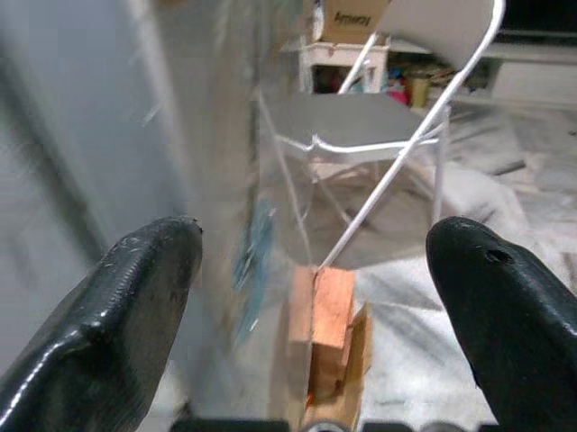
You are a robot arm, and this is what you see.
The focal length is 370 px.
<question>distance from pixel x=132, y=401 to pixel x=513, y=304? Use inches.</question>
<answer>2.9 inches.</answer>
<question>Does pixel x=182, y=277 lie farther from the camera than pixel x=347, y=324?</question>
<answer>No.</answer>
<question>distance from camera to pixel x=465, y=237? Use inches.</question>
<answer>3.4 inches.</answer>
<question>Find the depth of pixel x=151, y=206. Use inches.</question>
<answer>4.2 inches.</answer>
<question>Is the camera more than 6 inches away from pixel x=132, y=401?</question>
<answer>No.</answer>
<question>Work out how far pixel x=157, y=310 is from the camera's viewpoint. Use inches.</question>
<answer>2.9 inches.</answer>
